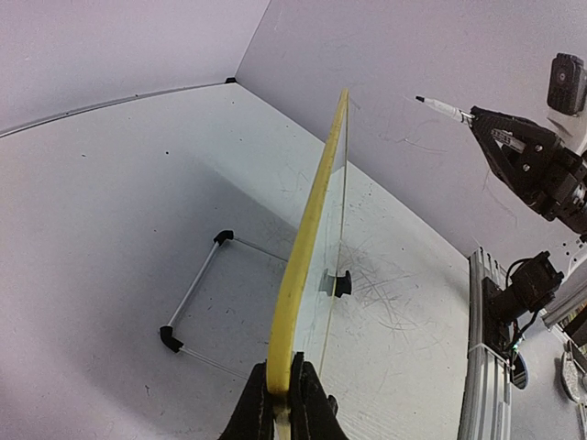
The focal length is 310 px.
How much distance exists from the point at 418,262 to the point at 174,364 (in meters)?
0.43

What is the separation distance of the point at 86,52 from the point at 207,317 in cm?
43.5

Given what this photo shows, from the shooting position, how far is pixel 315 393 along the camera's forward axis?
72 mm

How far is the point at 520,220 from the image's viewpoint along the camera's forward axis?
55.9 centimetres

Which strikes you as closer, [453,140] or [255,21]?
[453,140]

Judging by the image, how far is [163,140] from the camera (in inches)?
17.37

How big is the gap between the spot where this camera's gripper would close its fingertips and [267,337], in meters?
0.21

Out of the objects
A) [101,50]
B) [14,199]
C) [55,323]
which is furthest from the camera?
[101,50]

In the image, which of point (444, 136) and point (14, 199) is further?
point (444, 136)

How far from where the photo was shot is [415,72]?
0.56 metres

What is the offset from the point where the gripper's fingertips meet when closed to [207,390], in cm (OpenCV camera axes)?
(-6.7, 9.8, 13.7)

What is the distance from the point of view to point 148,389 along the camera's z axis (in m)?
0.21

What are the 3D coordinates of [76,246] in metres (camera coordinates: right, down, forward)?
(-0.208, 0.032, 0.262)

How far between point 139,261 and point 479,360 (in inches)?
19.21

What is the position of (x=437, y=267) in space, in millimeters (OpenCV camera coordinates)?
(286, 100, 535)

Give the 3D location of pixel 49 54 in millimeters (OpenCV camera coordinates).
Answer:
(-343, -231, 320)

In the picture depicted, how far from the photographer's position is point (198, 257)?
1.073 feet

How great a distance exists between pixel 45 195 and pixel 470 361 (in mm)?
617

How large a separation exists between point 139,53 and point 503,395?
2.749ft

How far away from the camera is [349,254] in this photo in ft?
1.47

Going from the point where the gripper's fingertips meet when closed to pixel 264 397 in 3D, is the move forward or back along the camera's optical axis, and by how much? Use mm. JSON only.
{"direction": "back", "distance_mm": 23}

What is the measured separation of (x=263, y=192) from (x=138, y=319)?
0.27 meters

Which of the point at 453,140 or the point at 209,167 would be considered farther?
the point at 453,140

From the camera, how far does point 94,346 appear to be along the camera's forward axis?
21.0 centimetres

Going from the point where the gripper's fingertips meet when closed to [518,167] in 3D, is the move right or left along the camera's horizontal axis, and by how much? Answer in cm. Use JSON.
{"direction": "right", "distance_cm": 19.9}

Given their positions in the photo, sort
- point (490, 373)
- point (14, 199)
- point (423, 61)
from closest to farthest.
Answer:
point (14, 199) → point (490, 373) → point (423, 61)

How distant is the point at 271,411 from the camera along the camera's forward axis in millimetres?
70
